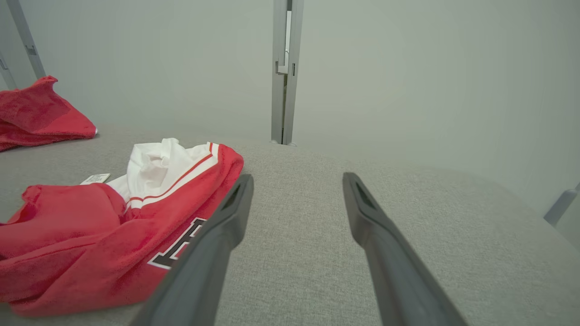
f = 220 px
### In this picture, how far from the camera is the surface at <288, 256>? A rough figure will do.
Roughly 23cm

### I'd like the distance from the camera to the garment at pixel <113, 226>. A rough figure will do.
Roughly 18cm

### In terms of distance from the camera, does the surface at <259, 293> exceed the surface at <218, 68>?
No

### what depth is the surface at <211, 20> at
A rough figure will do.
Roughly 66cm

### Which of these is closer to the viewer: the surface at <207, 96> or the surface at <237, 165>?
The surface at <237, 165>

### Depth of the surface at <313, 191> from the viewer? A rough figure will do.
Roughly 33cm

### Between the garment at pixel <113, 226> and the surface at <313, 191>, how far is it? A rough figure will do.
Roughly 23cm

